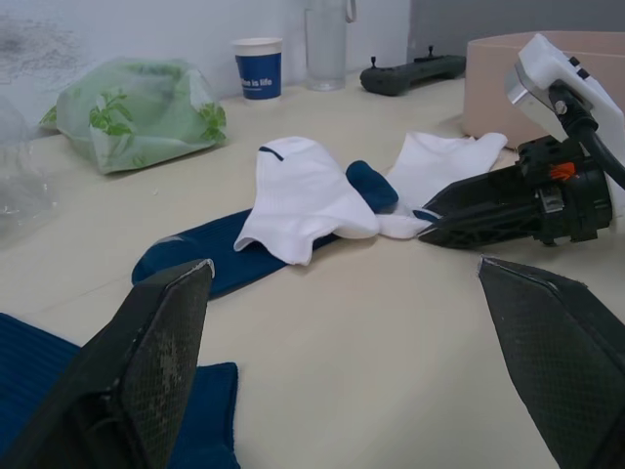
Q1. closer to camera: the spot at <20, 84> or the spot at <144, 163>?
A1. the spot at <144, 163>

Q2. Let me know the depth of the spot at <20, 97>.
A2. 49.7 centimetres

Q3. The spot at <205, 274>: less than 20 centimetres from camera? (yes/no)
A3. yes

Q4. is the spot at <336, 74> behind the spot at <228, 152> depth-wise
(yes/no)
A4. yes

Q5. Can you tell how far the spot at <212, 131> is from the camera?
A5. 43.5 centimetres

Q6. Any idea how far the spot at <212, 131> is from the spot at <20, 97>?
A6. 27.9 centimetres

